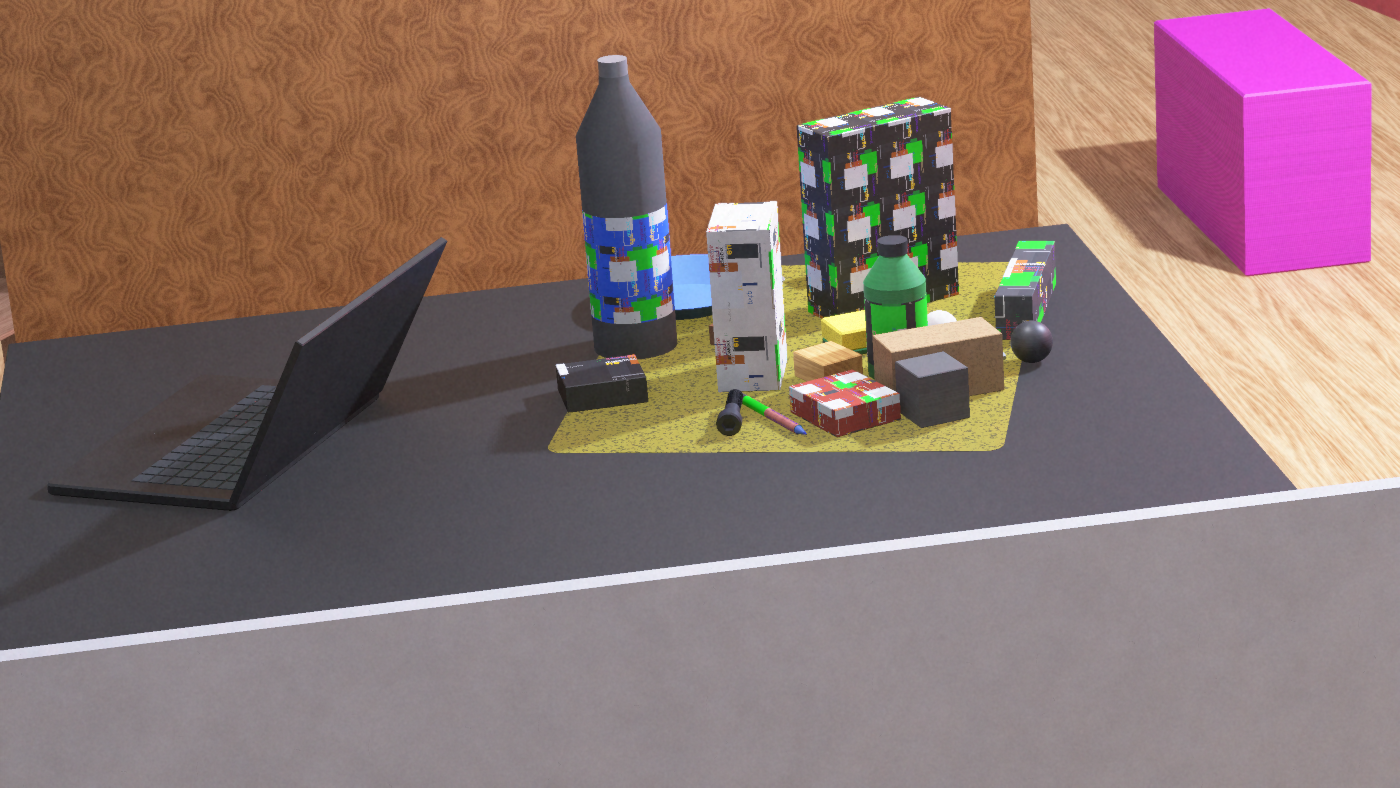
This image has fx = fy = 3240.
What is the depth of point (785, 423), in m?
3.145
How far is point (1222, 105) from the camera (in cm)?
533.7
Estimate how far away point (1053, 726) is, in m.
2.570
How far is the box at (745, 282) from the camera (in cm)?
325.7
